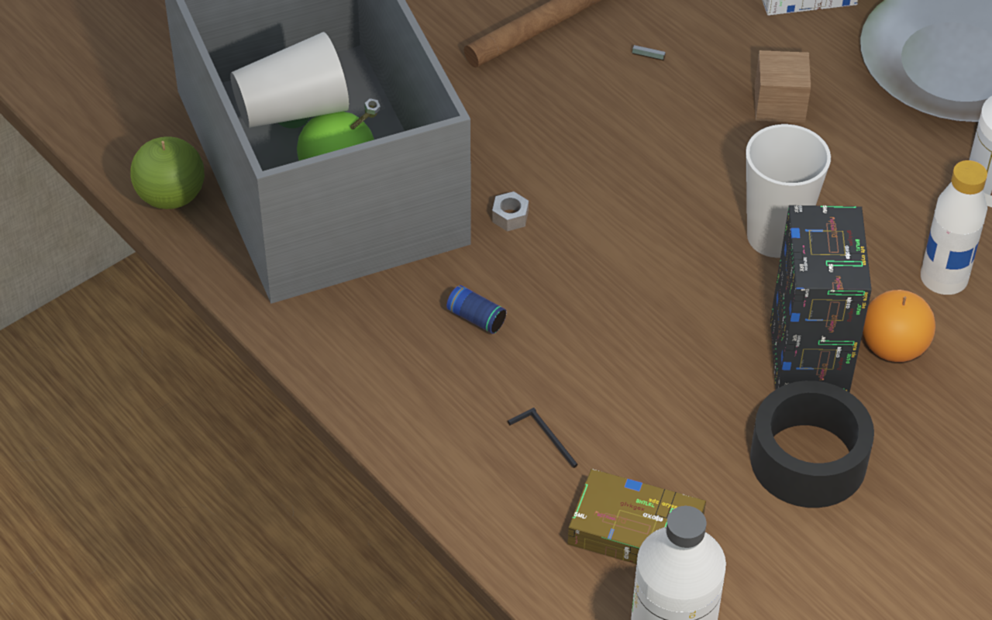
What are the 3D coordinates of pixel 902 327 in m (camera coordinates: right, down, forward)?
(0.364, 0.016, 1.987)

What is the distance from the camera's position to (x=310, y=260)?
2.045 m

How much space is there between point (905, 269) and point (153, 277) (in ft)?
4.216

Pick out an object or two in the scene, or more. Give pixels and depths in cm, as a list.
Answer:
- battery (477, 309): 203.6 cm

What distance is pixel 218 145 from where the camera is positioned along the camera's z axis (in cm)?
209.2

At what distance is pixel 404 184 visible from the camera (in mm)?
2018

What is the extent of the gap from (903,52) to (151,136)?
77.1cm

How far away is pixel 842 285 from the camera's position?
188.0cm

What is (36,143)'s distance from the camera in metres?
2.219

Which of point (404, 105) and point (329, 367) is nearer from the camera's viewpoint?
point (329, 367)

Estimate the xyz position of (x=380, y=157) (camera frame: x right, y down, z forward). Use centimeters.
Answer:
(-10.3, -13.6, 198.0)

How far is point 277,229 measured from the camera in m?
1.997

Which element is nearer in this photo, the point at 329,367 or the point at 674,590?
the point at 674,590

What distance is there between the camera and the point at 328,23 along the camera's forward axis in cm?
224.7

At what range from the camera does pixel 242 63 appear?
2.242m

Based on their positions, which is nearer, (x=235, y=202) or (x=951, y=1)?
(x=235, y=202)

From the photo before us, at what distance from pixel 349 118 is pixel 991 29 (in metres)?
0.691

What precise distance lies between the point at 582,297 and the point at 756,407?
0.652 ft
